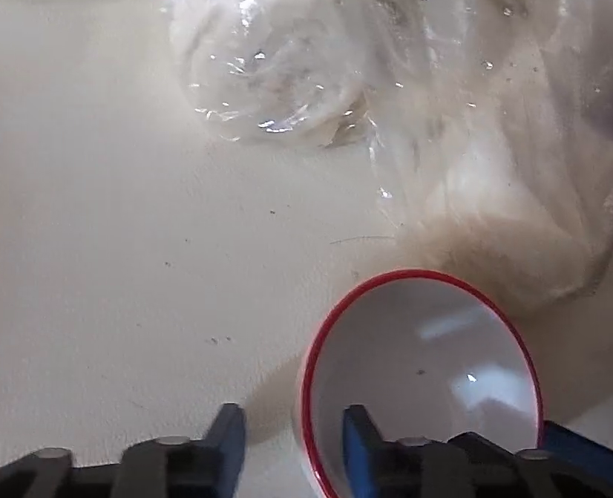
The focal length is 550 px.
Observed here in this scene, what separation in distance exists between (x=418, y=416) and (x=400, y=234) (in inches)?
2.85

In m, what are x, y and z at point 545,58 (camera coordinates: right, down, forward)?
(0.064, -0.052, 0.134)

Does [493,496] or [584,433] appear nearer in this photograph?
[493,496]

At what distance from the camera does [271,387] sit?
0.180 metres

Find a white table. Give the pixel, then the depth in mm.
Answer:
(50, 190), 175 mm

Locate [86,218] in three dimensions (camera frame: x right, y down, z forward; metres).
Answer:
(-0.074, -0.011, 0.176)

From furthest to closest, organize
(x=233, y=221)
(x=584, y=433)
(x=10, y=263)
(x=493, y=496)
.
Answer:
(x=584, y=433)
(x=233, y=221)
(x=10, y=263)
(x=493, y=496)

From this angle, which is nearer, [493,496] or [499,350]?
[493,496]

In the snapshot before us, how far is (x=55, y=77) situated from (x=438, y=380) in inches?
7.05

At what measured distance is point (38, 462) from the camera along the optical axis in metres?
0.086

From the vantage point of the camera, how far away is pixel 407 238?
0.214 m

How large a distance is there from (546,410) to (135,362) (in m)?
0.171

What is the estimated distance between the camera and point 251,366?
0.180 m

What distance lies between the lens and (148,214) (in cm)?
18.6

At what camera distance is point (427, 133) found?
0.181 meters

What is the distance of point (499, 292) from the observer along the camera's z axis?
7.17 inches

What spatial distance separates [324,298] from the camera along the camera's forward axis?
0.655 feet
